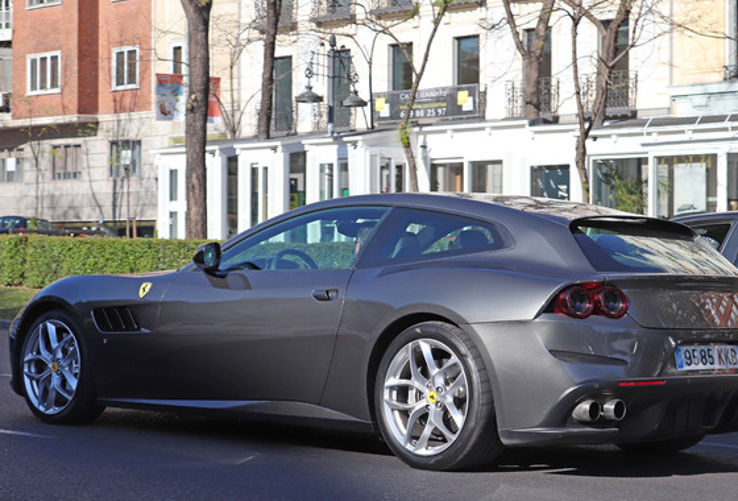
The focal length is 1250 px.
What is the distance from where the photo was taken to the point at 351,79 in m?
35.2

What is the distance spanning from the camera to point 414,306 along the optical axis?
6.14m

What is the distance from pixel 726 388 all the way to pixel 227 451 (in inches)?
103

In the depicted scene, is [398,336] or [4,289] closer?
[398,336]

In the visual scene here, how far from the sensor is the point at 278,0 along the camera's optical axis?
30.0 metres

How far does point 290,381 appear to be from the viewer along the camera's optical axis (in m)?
6.62

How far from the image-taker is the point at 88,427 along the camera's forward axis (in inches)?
298

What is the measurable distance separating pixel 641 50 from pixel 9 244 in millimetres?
16802

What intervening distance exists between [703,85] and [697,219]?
22.2 meters

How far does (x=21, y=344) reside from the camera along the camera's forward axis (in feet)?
26.3

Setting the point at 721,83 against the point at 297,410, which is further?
the point at 721,83

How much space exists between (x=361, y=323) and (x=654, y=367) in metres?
1.50

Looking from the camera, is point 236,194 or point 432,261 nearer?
point 432,261

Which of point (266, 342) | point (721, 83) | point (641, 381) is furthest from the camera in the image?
point (721, 83)

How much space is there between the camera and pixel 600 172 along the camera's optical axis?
29891 mm

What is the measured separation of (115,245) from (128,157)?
74.3 ft

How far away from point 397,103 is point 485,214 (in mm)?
30610

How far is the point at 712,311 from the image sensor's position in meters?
6.08

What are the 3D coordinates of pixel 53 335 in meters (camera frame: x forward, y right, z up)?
(7.83, -1.97, -0.53)

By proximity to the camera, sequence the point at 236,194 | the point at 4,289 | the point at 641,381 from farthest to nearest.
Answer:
the point at 236,194
the point at 4,289
the point at 641,381

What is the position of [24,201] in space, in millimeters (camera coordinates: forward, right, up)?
(49441, -13569, 1947)

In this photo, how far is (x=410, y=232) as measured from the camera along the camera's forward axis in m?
6.53

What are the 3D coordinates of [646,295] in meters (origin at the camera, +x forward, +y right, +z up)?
(5.82, 1.29, -0.21)
